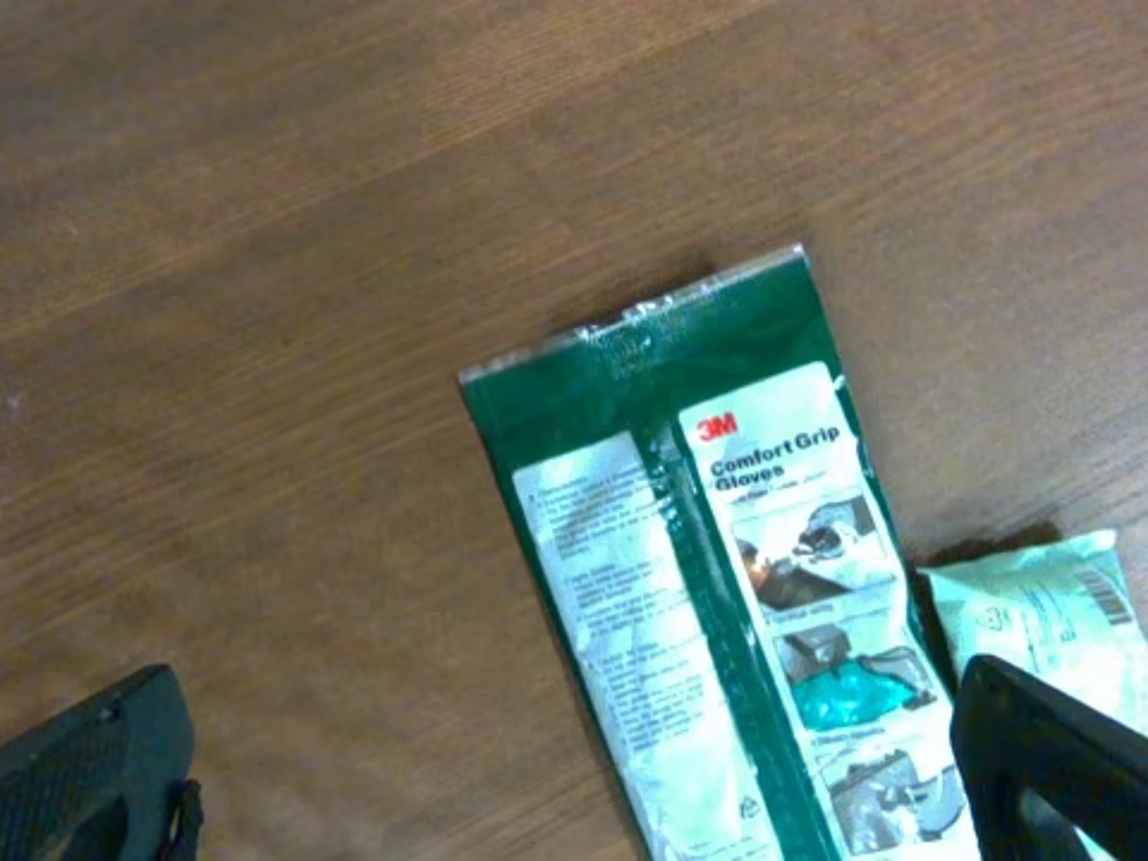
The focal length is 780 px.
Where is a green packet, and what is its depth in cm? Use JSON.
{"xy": [673, 431], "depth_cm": 30.3}
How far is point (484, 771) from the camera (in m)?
0.310
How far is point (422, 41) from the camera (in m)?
0.316
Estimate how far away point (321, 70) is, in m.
0.313
